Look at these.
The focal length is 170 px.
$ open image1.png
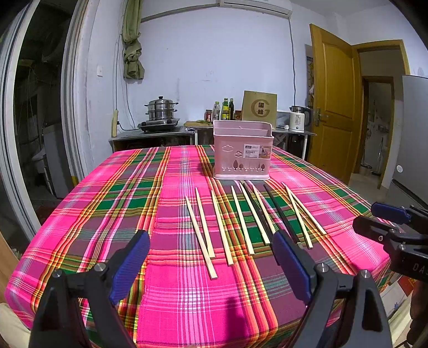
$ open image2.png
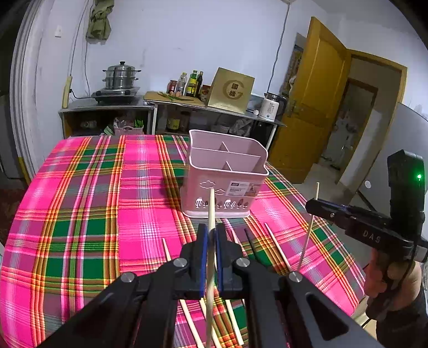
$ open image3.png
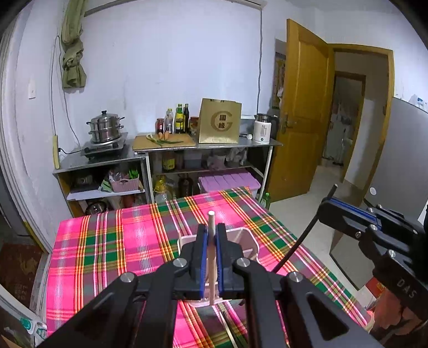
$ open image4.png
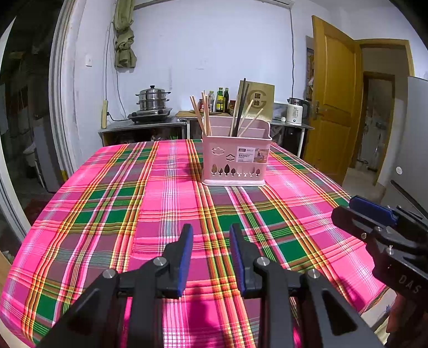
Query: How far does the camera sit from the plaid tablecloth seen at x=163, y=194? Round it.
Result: 0.33 metres
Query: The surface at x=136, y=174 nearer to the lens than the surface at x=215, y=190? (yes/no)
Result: no
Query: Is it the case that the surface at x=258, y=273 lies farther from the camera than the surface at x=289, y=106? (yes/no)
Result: no
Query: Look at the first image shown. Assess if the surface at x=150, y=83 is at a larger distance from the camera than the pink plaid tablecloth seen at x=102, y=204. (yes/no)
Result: yes
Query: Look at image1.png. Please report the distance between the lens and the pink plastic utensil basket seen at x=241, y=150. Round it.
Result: 0.39 metres
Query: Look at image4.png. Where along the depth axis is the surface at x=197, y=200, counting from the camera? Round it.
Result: 0.32 metres
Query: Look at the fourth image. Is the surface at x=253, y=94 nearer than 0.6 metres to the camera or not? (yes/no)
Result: no
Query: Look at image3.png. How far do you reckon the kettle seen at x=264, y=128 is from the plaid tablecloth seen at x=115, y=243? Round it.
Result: 1.23 metres
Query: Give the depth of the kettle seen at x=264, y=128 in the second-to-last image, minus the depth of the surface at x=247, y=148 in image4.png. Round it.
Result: 0.93 metres
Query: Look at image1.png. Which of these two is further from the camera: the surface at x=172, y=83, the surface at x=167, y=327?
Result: the surface at x=172, y=83
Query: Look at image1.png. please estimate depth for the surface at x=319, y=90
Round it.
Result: 1.28 metres
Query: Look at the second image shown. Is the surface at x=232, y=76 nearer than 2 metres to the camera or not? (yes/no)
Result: yes
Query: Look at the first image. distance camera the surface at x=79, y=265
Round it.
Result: 0.15 metres
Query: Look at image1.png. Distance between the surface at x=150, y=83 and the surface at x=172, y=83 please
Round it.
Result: 0.24 metres
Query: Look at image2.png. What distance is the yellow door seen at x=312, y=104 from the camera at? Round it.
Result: 1.42 metres
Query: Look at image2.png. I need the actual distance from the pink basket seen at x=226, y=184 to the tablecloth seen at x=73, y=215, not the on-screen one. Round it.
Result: 0.29 metres
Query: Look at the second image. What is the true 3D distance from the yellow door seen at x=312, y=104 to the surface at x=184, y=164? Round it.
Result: 1.60 metres
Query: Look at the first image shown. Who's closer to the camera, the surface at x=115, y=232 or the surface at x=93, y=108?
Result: the surface at x=115, y=232
